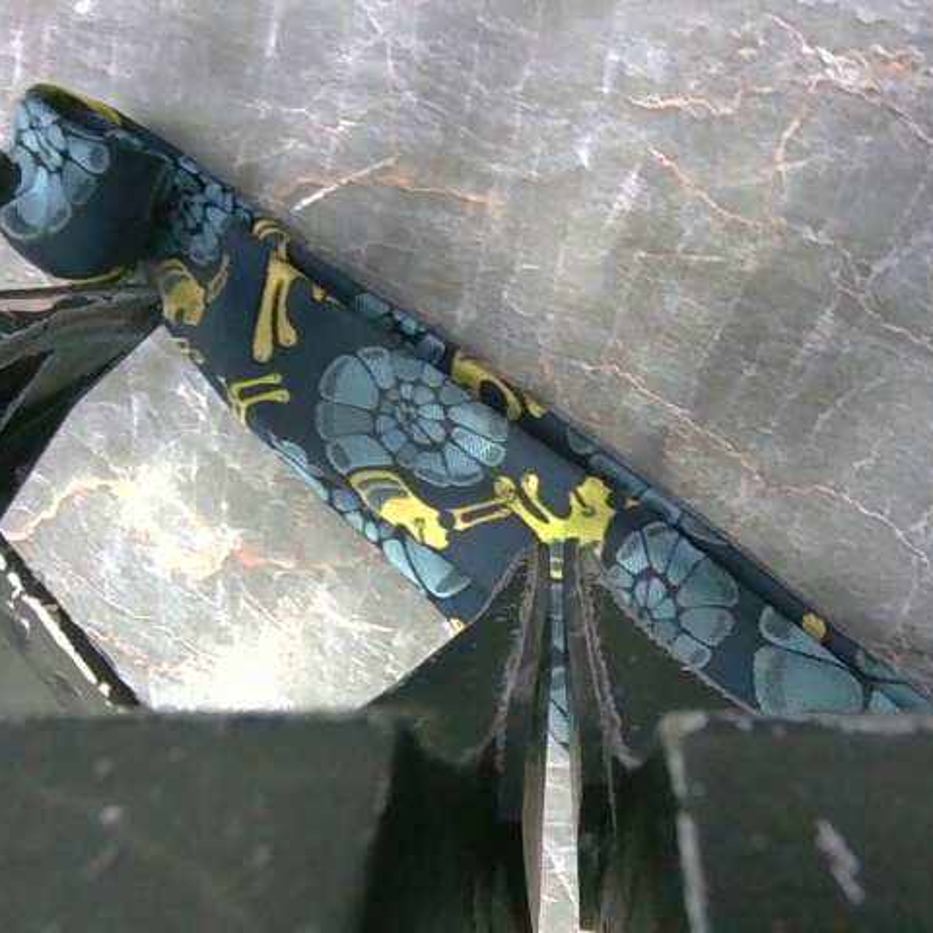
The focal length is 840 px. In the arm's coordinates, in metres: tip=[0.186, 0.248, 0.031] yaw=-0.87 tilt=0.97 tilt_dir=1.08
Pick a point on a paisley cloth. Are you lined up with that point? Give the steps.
Paisley cloth: pixel (434, 455)
Spot straight below the gripper: (611, 550)
Error right in the image ≈ -0.034 m
Error up in the image ≈ 0.020 m
Image right, in the arm's axes = (cos(yaw), sin(yaw)) = (cos(-0.87), sin(-0.87)) = (0.645, -0.764)
Image up, in the arm's axes = (-sin(yaw), cos(yaw)) = (0.764, 0.645)
Move = error right × image right + error up × image up = -0.034 × (0.645, -0.764) + 0.020 × (0.764, 0.645) = (-0.007, 0.039) m
Target = tip + move = (0.186, 0.248) + (-0.007, 0.039) = (0.179, 0.287) m
Distance to move = √((-0.007)² + 0.039²) = 0.040 m
Lined up (within 0.02 m)? 0.040 ≥ 0.02, so no
